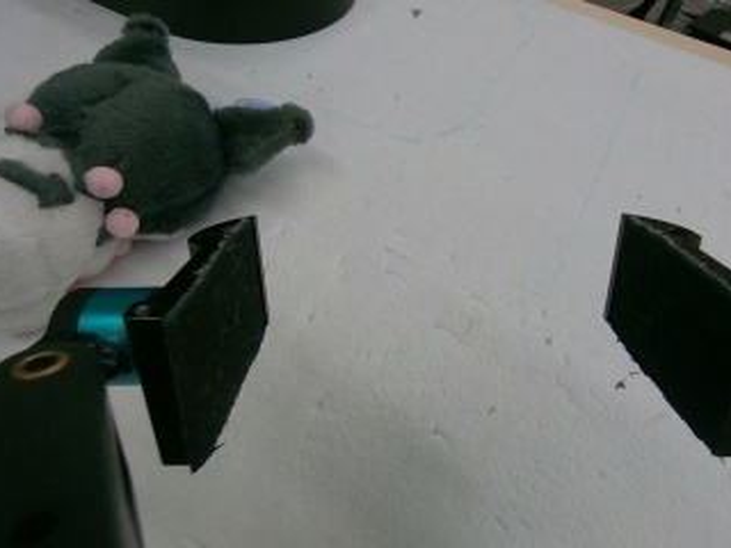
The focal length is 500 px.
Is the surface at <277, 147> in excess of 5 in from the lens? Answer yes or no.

Yes.

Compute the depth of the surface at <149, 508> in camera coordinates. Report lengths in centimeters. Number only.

13.8

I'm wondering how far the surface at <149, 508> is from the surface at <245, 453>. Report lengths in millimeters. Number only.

28

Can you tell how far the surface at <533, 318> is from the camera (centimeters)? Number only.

18.1

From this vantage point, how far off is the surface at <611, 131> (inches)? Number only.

10.0

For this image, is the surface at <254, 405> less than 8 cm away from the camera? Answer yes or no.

No.

